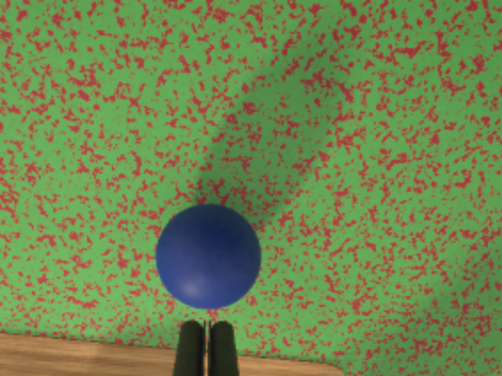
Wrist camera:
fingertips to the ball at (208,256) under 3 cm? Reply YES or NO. NO.
